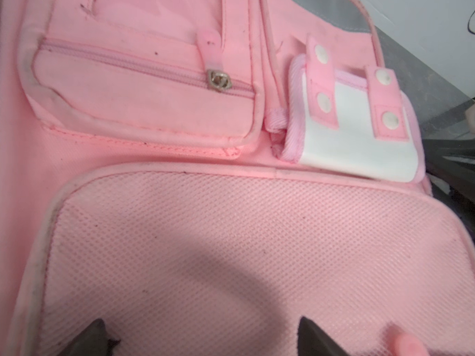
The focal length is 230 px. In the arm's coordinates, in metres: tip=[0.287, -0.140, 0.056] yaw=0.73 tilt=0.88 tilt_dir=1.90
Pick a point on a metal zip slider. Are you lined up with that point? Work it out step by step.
Metal zip slider: pixel (209, 40)
Spot straight below the gripper: (195, 328)
Gap right in the picture: about 0.001 m
Gap up in the picture: about 0.139 m
Picture right, in the arm's axes = (cos(yaw), sin(yaw)) = (cos(0.73), sin(0.73)) = (0.745, 0.667)
Picture up, in the arm's axes = (-sin(yaw), cos(yaw)) = (-0.667, 0.745)
Move = gap right * picture right + gap up * picture up = 0.001 * (0.745, 0.667) + 0.139 * (-0.667, 0.745) = (-0.092, 0.104) m
Target = tip + move = (0.287, -0.140) + (-0.092, 0.104) = (0.195, -0.036) m
Distance to move = sqrt((-0.092)^2 + 0.104^2) = 0.139 m
Lined up (within 0.02 m)? 0.139 >= 0.02, so no
